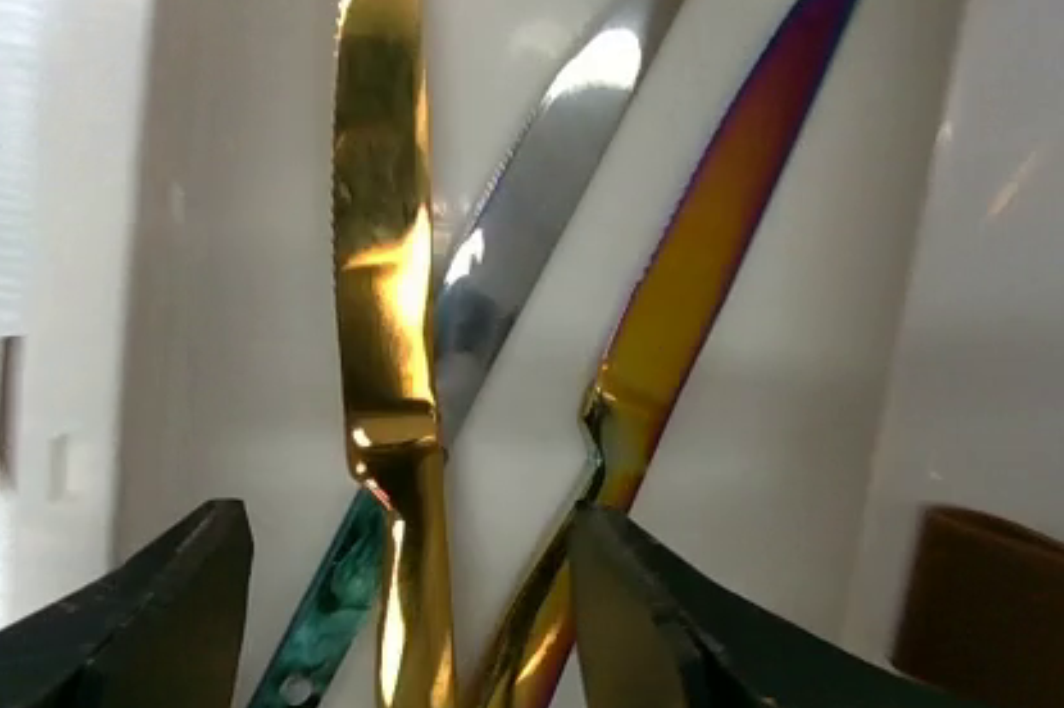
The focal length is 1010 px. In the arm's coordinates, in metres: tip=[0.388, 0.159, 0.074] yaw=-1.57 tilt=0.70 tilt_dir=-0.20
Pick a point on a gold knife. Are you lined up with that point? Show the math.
Gold knife: pixel (390, 234)
Going straight down, the gripper lands at: (360, 436)
Offset right in the image ≈ 0.007 m
Offset up in the image ≈ 0.041 m
Image right, in the arm's axes = (cos(yaw), sin(yaw)) = (cos(-1.57), sin(-1.57)) = (0.001, -1.000)
Image up, in the arm's axes = (-sin(yaw), cos(yaw)) = (1.000, 0.001)
Move = offset right × image right + offset up × image up = 0.007 × (0.001, -1.000) + 0.041 × (1.000, 0.001) = (0.041, -0.007) m
Target = tip + move = (0.388, 0.159) + (0.041, -0.007) = (0.429, 0.152) m
Length of the move = √(0.041² + (-0.007)²) = 0.042 m
Lined up (within 0.02 m)? 0.042 ≥ 0.02, so no
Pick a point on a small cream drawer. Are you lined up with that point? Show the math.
Small cream drawer: pixel (234, 234)
Going straight down, the gripper lands at: (360, 436)
Offset right in the image ≈ -0.024 m
Offset up in the image ≈ 0.041 m
Image right, in the arm's axes = (cos(yaw), sin(yaw)) = (cos(-1.57), sin(-1.57)) = (0.001, -1.000)
Image up, in the arm's axes = (-sin(yaw), cos(yaw)) = (1.000, 0.001)
Move = offset right × image right + offset up × image up = -0.024 × (0.001, -1.000) + 0.041 × (1.000, 0.001) = (0.041, 0.024) m
Target = tip + move = (0.388, 0.159) + (0.041, 0.024) = (0.429, 0.183) m
Length of the move = √(0.041² + 0.024²) = 0.048 m
Lined up (within 0.02 m)? 0.048 ≥ 0.02, so no
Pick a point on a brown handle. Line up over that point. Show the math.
Brown handle: pixel (1029, 604)
Going straight down, the gripper lands at: (360, 436)
Offset right in the image ≈ 0.063 m
Offset up in the image ≈ 0.002 m
Image right, in the arm's axes = (cos(yaw), sin(yaw)) = (cos(-1.57), sin(-1.57)) = (0.001, -1.000)
Image up, in the arm's axes = (-sin(yaw), cos(yaw)) = (1.000, 0.001)
Move = offset right × image right + offset up × image up = 0.063 × (0.001, -1.000) + 0.002 × (1.000, 0.001) = (0.002, -0.063) m
Target = tip + move = (0.388, 0.159) + (0.002, -0.063) = (0.390, 0.096) m
Length of the move = √(0.002² + (-0.063)²) = 0.063 m
Lined up before the move (within 0.02 m)? 0.063 ≥ 0.02, so no
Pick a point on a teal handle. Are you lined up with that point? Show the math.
Teal handle: pixel (332, 611)
Going straight down, the gripper lands at: (360, 436)
Offset right in the image ≈ -0.007 m
Offset up in the image ≈ -0.036 m
Image right, in the arm's axes = (cos(yaw), sin(yaw)) = (cos(-1.57), sin(-1.57)) = (0.001, -1.000)
Image up, in the arm's axes = (-sin(yaw), cos(yaw)) = (1.000, 0.001)
Move = offset right × image right + offset up × image up = -0.007 × (0.001, -1.000) + (-0.036) × (1.000, 0.001) = (-0.036, 0.007) m
Target = tip + move = (0.388, 0.159) + (-0.036, 0.007) = (0.352, 0.166) m
Length of the move = √((-0.036)² + 0.007²) = 0.037 m
Lined up (within 0.02 m)? 0.037 ≥ 0.02, so no
